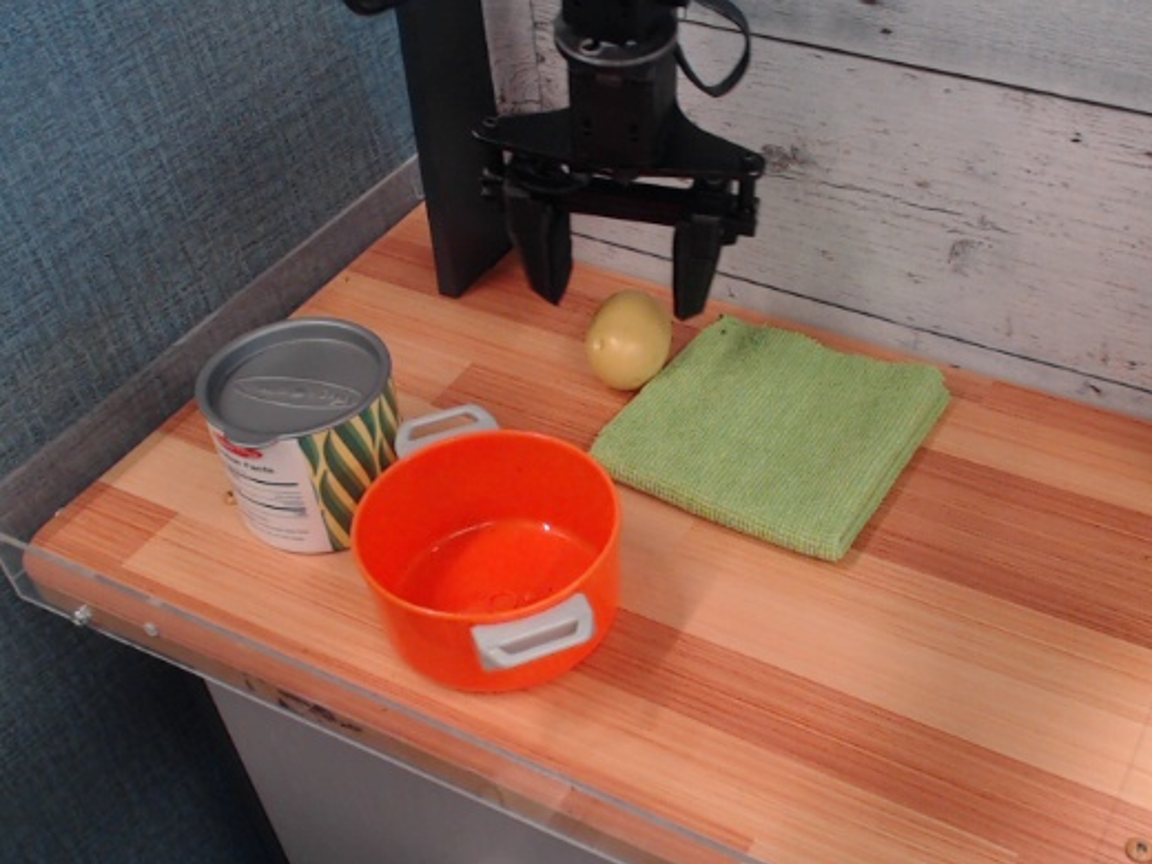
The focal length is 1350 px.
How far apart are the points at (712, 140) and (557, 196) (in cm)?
5.9
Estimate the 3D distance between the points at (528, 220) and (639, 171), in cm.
4.8
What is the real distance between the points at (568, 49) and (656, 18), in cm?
3.0
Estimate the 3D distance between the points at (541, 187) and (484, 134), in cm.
2.7
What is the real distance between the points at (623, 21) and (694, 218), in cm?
7.5
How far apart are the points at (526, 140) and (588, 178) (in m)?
0.03
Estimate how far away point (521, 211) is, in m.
0.48
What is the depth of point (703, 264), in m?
0.48
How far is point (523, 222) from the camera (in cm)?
48.3
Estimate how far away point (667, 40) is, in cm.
42.9
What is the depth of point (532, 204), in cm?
47.6
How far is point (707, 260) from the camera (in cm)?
48.2
